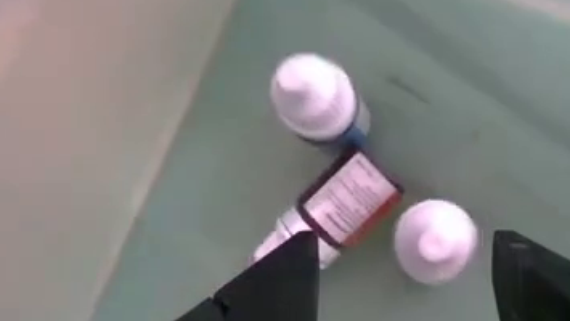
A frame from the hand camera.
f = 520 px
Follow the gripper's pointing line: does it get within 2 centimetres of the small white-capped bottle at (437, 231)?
Yep

